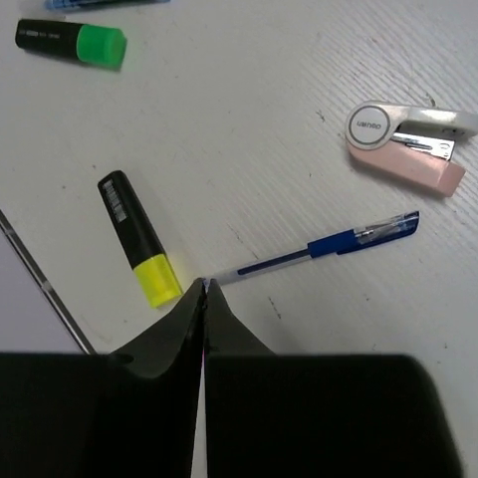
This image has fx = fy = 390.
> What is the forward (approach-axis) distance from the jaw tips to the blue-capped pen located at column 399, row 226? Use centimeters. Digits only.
6.8
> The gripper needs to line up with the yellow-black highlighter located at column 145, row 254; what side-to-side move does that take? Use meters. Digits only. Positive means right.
-0.049
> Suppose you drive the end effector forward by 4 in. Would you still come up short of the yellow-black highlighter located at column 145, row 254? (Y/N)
N
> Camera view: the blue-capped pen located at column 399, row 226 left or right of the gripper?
right
